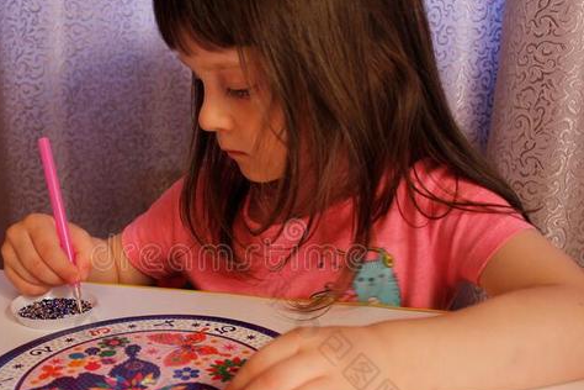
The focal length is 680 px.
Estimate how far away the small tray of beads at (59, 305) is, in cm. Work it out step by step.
Opposite edges: (13, 317), (96, 301)
True size ≈ 8.2 cm
Size in the image = √((96 − 13)² + (317 − 301)²) = 85 px
Distance = focal length × true size / size in the image = 680 × 8.2 / 85 = 65.6 cm
